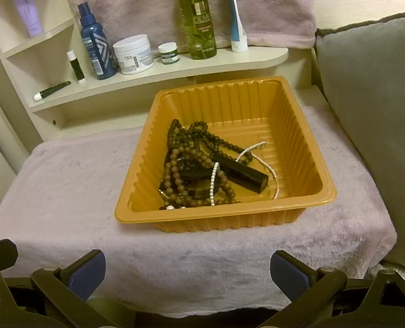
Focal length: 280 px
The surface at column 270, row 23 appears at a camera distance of 430 mm.
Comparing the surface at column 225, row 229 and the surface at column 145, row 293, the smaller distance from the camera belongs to the surface at column 225, row 229.
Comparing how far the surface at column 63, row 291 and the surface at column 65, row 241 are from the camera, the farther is the surface at column 65, row 241.
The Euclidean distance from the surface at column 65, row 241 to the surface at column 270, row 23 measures 471 mm.
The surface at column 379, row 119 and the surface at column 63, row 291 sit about 357 mm from each other.
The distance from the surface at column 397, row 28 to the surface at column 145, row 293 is 496 mm.
